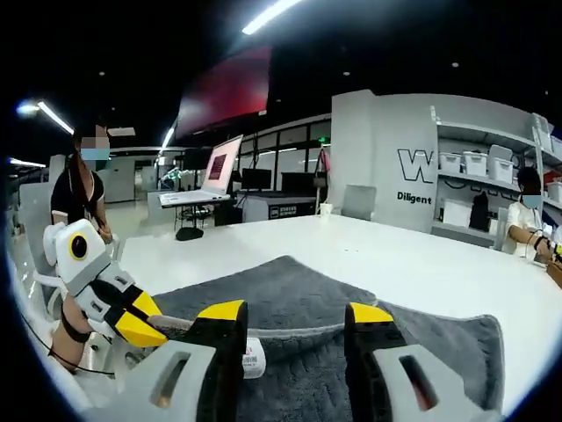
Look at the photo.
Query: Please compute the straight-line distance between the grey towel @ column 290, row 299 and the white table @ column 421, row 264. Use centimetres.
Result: About 40.8 cm
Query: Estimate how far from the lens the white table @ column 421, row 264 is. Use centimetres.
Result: About 42.9 cm
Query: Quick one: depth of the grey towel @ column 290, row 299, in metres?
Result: About 0.277 m
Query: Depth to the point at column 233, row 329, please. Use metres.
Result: About 0.069 m
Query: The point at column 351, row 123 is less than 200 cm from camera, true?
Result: No
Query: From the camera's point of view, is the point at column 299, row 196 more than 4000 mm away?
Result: No
